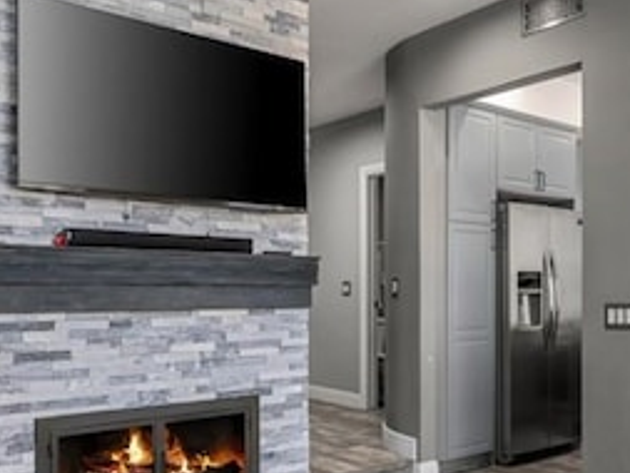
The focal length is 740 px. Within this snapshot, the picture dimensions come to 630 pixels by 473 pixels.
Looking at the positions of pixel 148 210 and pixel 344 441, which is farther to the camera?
pixel 344 441

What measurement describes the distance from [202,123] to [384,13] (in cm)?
168

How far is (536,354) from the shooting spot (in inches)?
197

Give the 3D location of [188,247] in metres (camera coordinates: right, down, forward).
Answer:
(-0.54, 0.06, 3.35)

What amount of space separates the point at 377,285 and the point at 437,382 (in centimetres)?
217

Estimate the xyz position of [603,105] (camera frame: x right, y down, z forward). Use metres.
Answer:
(1.43, -0.63, 3.59)

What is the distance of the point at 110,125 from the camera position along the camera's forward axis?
10.5 ft

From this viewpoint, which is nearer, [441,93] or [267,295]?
[267,295]

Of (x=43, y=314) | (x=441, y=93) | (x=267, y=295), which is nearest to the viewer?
(x=43, y=314)

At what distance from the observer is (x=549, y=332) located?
507 centimetres

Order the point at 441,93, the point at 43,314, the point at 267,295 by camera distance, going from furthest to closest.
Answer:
the point at 441,93, the point at 267,295, the point at 43,314

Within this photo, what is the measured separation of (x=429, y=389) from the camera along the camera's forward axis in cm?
463

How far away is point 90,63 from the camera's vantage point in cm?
317

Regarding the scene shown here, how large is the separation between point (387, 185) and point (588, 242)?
5.77ft

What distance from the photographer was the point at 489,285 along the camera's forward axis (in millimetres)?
4964

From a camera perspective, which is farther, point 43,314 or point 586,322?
point 586,322

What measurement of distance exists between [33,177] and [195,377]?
1.08 meters

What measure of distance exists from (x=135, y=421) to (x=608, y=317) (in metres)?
2.25

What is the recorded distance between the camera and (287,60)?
12.0 feet

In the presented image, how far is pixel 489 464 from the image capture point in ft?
16.1

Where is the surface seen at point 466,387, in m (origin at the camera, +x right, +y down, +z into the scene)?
(1.02, 1.01, 4.80)

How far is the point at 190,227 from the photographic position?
345cm

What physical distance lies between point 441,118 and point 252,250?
1.86 metres
